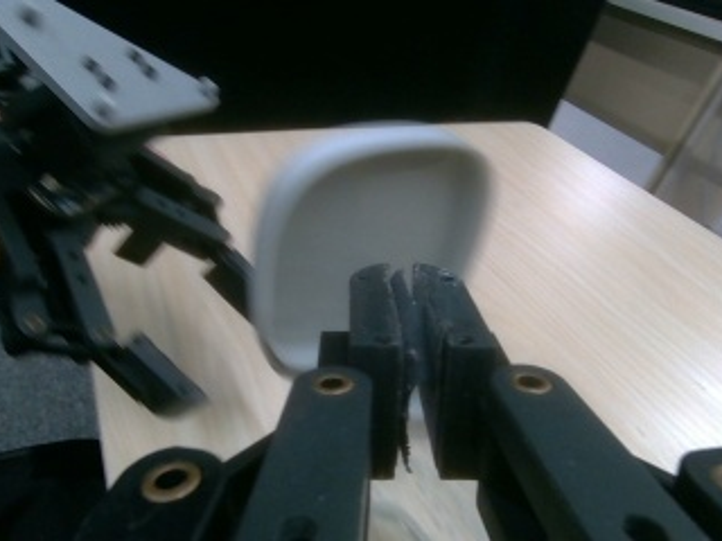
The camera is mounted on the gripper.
1. How far into the scene is the spot at (668,323), counting from the camera in cm?
38.9 cm.
2. Is the spot at (71,161) at a shallower depth than the spot at (623,431)?
Yes.
3. What's the camera depth reading for the spot at (12,451) in cm?
39.4 cm.
4. Find the real distance, not the image one, between the spot at (547,194) and the spot at (71,161). Report lengths in cm.
45.8 cm.
5. Which sits further from the lens, the spot at (511,305) or the spot at (547,194)?
The spot at (547,194).
6. In this picture, how far from the camera is the spot at (80,479) in cm?
33.3 cm.
